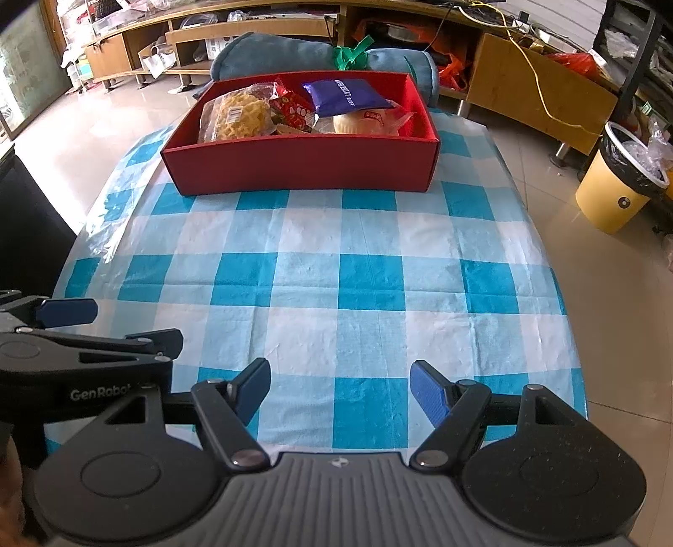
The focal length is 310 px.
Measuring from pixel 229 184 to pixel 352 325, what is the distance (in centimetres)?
19.9

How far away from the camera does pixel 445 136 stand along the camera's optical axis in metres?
0.369

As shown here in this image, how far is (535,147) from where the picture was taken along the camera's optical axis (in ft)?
2.792

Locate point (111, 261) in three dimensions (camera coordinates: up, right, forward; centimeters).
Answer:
(3.4, -25.1, 27.7)

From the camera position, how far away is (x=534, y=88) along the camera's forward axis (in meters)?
0.583

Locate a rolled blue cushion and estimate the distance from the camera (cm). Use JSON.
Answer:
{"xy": [295, 53], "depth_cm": 36.9}

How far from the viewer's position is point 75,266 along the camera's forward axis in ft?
0.924

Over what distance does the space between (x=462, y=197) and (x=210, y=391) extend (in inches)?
12.43

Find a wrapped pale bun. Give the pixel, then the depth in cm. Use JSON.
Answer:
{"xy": [362, 122], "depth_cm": 28.0}

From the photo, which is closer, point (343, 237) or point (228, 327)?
point (228, 327)

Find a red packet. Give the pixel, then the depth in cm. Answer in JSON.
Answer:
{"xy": [292, 107], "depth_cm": 32.6}

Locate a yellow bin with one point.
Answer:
(623, 181)

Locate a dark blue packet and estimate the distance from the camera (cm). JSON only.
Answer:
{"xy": [343, 97], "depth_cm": 27.5}

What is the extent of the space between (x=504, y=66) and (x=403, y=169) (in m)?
0.666

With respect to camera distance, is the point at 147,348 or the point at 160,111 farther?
the point at 160,111

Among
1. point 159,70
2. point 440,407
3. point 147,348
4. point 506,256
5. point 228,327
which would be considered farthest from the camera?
point 159,70

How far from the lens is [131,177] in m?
0.343

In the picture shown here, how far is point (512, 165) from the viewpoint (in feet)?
2.584

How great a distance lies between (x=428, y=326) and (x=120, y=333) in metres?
0.277

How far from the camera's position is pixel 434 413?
101 mm

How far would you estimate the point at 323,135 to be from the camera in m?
0.258

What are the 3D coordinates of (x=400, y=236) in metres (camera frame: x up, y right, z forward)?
(0.052, 0.056, 0.286)

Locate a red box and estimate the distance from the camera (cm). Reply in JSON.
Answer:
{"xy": [303, 166], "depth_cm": 28.7}
